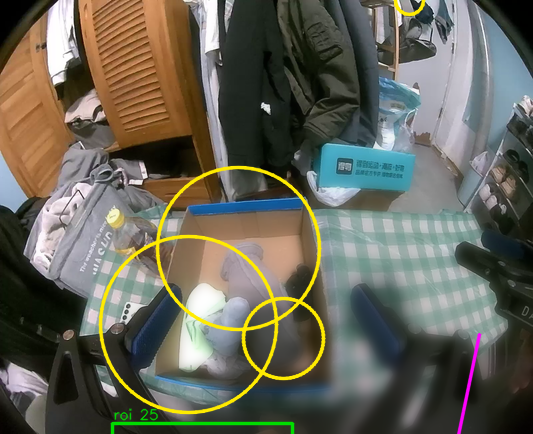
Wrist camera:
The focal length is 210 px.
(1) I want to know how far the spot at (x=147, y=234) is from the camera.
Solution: around 315 millimetres
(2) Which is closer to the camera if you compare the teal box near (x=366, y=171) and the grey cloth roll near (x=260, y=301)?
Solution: the grey cloth roll
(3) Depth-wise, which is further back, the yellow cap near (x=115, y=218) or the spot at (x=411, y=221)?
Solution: the spot at (x=411, y=221)
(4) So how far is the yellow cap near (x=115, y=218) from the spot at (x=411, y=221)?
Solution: around 643 millimetres
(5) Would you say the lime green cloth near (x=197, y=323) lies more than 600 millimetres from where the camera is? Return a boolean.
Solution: false
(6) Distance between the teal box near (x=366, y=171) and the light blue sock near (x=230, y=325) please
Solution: around 564 millimetres
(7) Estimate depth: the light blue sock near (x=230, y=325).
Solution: around 255 millimetres
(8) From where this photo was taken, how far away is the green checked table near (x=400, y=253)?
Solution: around 399 millimetres
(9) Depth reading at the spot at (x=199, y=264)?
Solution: around 406 millimetres
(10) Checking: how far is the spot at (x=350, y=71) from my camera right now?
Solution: around 384 millimetres
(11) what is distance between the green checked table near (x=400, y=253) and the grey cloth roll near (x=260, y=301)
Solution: around 343 millimetres
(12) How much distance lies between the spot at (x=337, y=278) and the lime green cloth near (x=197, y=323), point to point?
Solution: around 264 millimetres
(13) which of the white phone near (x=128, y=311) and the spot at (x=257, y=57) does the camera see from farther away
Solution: the spot at (x=257, y=57)
